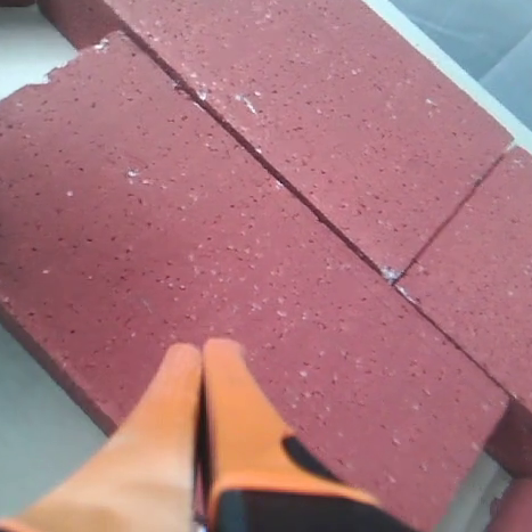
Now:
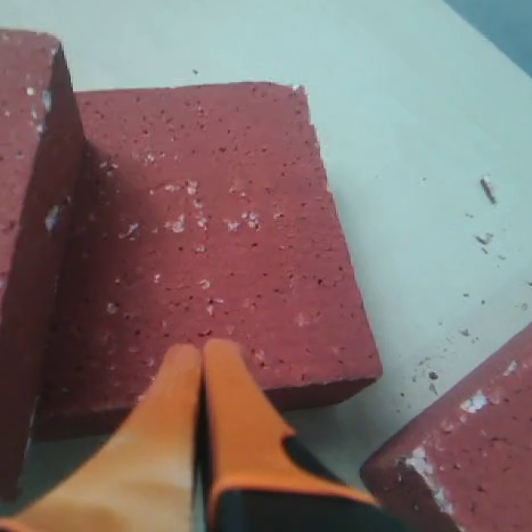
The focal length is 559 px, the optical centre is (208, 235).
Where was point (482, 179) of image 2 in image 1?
out of view
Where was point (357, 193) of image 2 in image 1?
out of view
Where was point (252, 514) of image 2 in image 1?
on the gripper
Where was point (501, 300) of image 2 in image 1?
out of view
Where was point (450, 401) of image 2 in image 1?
out of view
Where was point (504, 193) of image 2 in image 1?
out of view
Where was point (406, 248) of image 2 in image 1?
out of view
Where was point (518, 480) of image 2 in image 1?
out of view
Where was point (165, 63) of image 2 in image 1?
out of view
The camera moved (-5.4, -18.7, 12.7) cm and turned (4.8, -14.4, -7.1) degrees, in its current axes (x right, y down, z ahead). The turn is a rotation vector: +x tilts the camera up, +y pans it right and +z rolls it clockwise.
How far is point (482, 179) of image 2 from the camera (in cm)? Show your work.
In image 1: out of view, so can't triangulate
Depth ≈ 26.6 cm
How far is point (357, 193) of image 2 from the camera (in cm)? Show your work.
In image 1: out of view, so can't triangulate
Depth ≈ 25.7 cm
